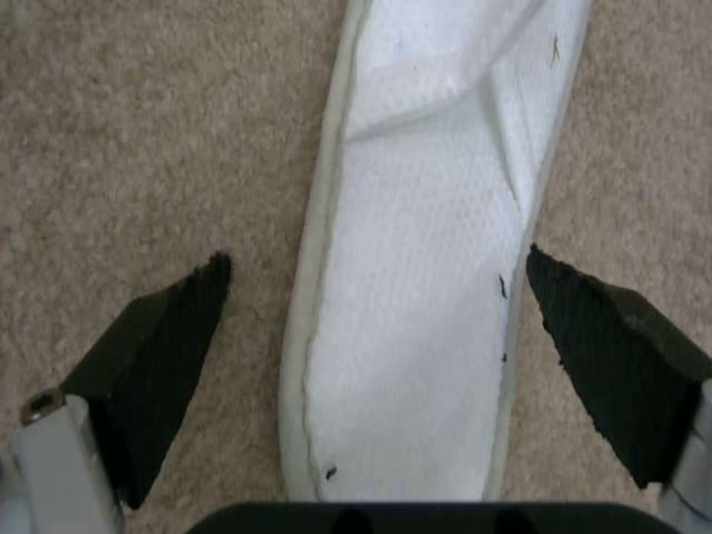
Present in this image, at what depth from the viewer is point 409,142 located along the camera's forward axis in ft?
0.441

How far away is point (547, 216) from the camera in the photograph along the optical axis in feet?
0.513

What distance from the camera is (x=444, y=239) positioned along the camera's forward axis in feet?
0.442

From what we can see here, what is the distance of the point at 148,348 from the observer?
0.077 meters

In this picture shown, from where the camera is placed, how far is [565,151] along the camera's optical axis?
160mm

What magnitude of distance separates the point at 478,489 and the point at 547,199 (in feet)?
0.310

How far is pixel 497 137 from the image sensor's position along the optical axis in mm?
142

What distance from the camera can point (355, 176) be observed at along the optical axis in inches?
5.07

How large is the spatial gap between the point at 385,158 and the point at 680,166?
0.491ft

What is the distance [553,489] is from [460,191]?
106mm

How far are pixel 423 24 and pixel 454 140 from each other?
0.034 metres

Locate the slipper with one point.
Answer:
(422, 312)

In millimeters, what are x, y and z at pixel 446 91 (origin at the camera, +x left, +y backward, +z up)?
(-33, -135, 49)

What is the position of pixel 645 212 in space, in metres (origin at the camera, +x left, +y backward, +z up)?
(-0.134, -0.168, 0.019)

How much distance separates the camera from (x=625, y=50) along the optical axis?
16.9cm
